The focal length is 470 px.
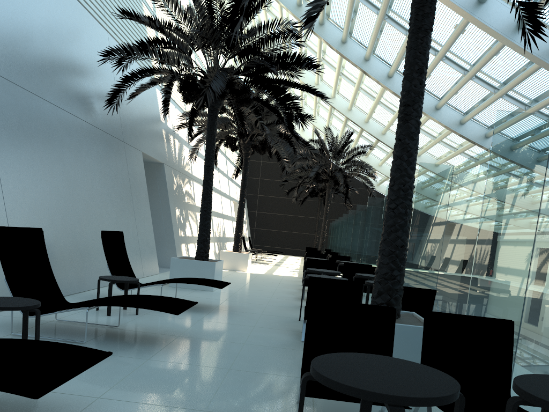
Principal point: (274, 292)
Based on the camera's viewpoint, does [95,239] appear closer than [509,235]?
No

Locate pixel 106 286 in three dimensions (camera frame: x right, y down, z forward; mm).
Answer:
(-3390, -138, 9457)

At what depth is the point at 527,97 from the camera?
41.6 feet

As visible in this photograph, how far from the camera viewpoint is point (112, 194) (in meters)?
10.2

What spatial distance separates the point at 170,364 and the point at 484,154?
176 inches

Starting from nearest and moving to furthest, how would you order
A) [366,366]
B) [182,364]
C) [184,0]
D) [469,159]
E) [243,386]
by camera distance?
[366,366]
[243,386]
[182,364]
[469,159]
[184,0]

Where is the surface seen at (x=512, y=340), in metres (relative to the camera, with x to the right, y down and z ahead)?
(1.88, 0.38, 3.69)

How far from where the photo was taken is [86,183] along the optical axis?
9006 millimetres

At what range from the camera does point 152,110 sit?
13835 millimetres

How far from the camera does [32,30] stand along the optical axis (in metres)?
7.69

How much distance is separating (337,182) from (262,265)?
5.91 metres

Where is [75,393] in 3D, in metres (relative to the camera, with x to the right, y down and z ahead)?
(-1.53, 0.77, 3.59)

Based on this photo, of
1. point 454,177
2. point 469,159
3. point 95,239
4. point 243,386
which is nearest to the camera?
point 243,386

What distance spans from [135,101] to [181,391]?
10.8 metres

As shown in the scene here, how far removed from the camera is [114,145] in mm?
10625

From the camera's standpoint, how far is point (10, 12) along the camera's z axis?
23.4 feet

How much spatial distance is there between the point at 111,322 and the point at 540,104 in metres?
11.9

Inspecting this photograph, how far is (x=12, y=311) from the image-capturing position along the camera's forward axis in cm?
500

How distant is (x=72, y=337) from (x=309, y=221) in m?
30.6

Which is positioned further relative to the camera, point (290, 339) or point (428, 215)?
point (428, 215)

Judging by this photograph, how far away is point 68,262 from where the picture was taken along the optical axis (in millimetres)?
8031

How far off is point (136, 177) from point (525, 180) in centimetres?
979

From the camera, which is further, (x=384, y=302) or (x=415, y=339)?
(x=384, y=302)
